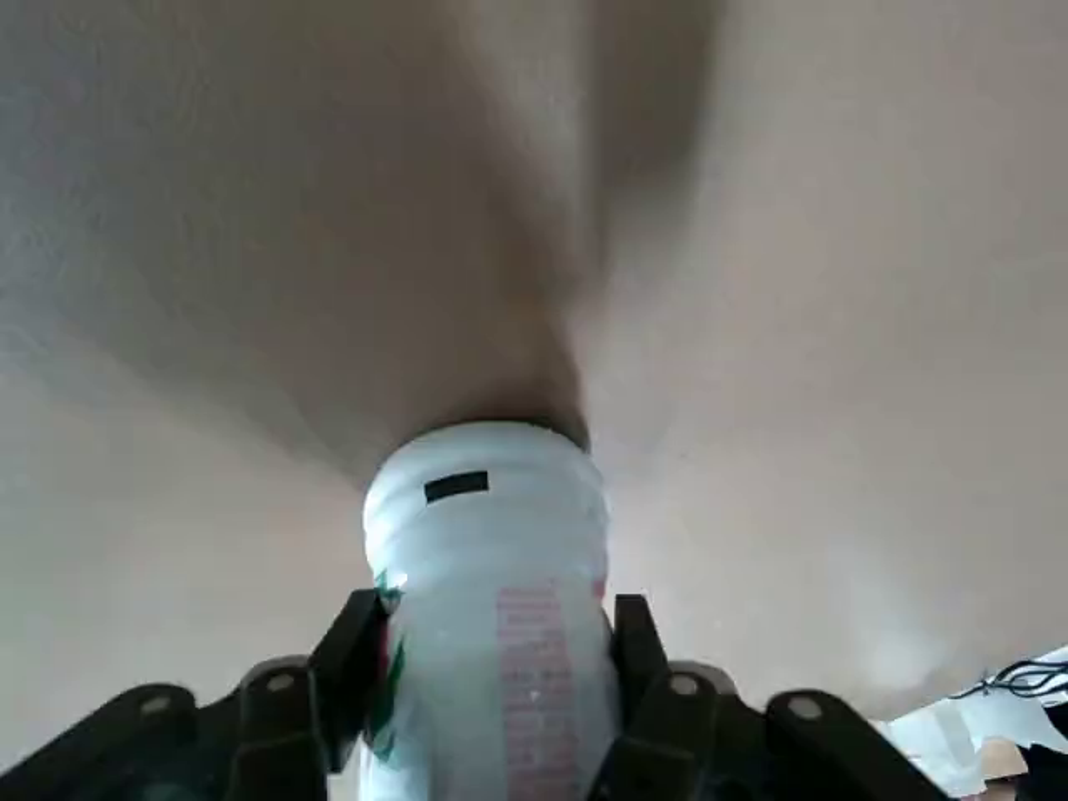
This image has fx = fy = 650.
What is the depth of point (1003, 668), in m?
0.65
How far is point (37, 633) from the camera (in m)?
0.22
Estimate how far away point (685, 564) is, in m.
0.25
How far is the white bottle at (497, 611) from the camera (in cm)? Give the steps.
Physical size ≈ 4.3 cm
Opposite edges: (394, 611), (601, 611)
Apparent size = 601 - 394 = 207 px
Distance from the camera = focal length * physical size / apparent size = 650 * 4.3 / 207 = 13.5 cm
